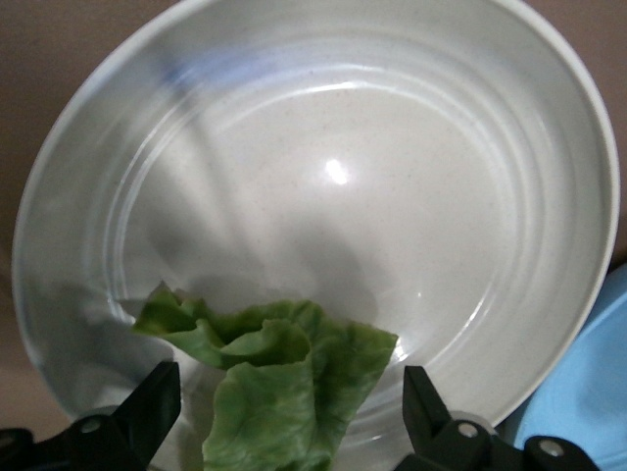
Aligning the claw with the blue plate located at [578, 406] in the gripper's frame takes 16 cm right and 4 cm down.
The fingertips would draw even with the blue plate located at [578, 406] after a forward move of 5 cm.
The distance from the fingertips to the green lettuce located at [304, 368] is 3 cm.
